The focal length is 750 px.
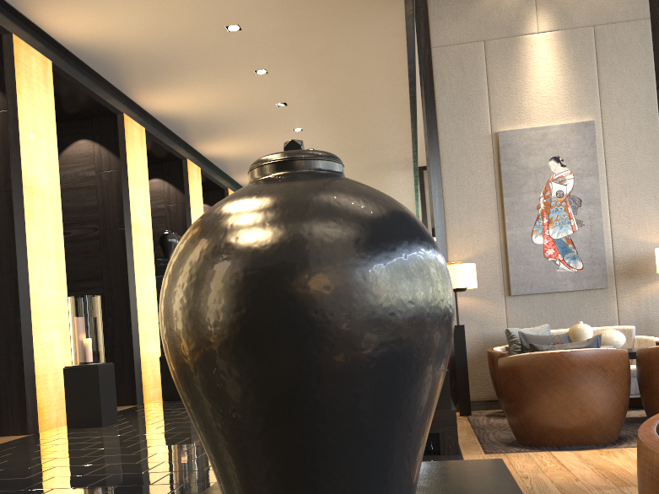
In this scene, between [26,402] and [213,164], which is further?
[213,164]

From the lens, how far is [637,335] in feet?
22.0

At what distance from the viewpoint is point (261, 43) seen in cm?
934

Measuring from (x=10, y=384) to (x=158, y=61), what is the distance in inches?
176

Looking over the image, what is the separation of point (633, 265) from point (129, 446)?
4.64 meters

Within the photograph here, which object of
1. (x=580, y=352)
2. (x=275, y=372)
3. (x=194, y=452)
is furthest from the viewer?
(x=194, y=452)

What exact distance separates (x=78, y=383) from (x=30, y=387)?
18.9 inches

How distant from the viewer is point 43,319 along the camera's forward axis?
7.80 meters

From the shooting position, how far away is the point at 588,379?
14.5 feet

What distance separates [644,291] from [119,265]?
6.85 meters

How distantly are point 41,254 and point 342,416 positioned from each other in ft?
26.0

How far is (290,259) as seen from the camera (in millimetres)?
656

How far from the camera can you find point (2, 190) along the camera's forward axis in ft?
25.0

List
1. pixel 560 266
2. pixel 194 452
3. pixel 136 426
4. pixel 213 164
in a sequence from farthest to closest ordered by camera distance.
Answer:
pixel 213 164 → pixel 136 426 → pixel 560 266 → pixel 194 452

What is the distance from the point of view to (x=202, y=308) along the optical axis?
67 cm

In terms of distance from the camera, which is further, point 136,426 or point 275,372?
point 136,426

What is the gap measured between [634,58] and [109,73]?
6306 millimetres

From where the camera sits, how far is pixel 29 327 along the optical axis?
7.52m

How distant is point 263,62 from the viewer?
393 inches

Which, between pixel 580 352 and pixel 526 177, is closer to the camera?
pixel 580 352

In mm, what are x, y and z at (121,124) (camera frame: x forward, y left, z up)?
(10733, 2973, 1743)

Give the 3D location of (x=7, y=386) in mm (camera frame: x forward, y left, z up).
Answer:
(7388, 3291, -1418)

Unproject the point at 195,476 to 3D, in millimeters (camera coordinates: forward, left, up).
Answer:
(4342, 803, -1375)
